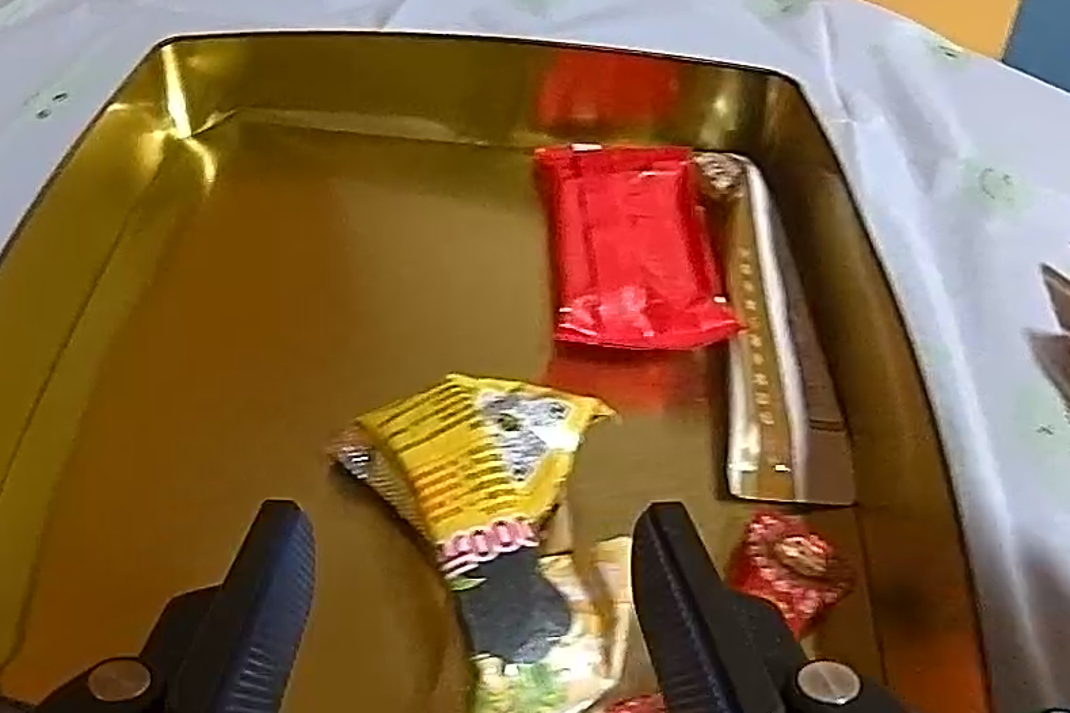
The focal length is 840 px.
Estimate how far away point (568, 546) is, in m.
0.223
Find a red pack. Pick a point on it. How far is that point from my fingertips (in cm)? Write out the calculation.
Where the fingertips would meet: at (469, 514), depth ≈ 13.1 cm
Red pack: at (628, 228), depth ≈ 29.4 cm
Ahead = object depth - fingertip depth = 29.4 - 13.1 = 16.3 cm
Right of the fingertips ≈ 5.7 cm
Down from the fingertips ≈ -5.9 cm
Straight-line distance = √(ahead² + right² + down²) = √(16.3² + 5.7² + (-5.9)²) = 18.2 cm
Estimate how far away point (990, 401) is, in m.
0.272
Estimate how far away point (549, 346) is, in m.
0.285
